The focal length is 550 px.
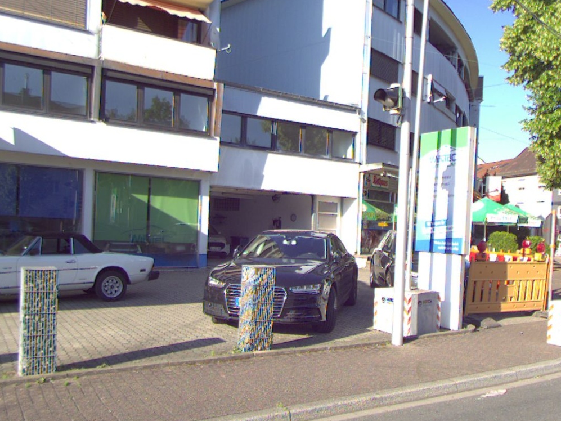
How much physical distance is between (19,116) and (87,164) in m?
2.26

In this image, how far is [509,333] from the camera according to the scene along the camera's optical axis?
831 cm

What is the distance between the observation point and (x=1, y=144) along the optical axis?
14846 millimetres

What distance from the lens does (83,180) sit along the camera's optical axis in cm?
1652

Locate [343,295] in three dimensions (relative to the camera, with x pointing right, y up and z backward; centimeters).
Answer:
(123, -161, -1073)

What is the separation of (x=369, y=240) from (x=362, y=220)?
0.90 m

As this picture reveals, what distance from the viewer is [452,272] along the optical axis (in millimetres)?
8503

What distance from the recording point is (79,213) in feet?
53.6

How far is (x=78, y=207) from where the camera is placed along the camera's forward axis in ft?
53.5

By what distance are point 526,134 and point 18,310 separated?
16233 millimetres

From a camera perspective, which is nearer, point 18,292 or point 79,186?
point 18,292

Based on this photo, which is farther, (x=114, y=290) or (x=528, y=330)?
(x=114, y=290)

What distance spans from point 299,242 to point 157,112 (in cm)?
1294

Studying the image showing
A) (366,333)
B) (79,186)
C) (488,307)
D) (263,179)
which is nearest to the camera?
(366,333)

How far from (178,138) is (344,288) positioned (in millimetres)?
8885

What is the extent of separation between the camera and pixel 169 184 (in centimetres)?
1788

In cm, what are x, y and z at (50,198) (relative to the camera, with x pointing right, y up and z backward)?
(-658, 32, -1612)

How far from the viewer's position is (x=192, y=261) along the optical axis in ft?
59.5

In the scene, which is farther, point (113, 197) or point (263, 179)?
point (263, 179)

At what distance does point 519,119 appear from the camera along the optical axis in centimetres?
1763

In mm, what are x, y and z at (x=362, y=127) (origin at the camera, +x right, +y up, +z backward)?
(3206, 3090, -21629)

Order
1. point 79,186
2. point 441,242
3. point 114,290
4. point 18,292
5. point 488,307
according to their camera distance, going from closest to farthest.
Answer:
point 18,292
point 441,242
point 488,307
point 114,290
point 79,186

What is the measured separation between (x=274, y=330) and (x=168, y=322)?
5.26 ft
